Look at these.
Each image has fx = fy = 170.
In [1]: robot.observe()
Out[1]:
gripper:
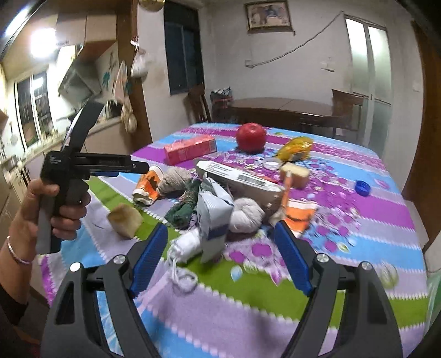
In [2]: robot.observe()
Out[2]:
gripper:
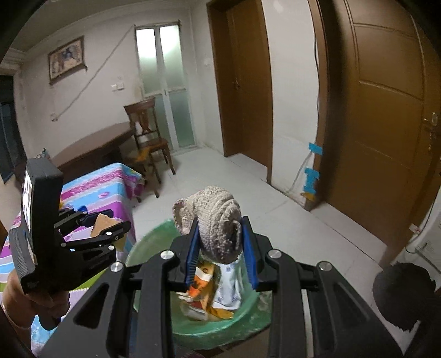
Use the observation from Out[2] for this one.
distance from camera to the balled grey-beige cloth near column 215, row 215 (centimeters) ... 11.1
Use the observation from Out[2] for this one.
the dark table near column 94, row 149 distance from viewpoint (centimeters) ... 92.5
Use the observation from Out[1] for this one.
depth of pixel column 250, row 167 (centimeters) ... 37.0
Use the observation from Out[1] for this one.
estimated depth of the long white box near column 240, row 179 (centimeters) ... 22.7
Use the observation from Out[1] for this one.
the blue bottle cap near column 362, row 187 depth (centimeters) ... 25.1
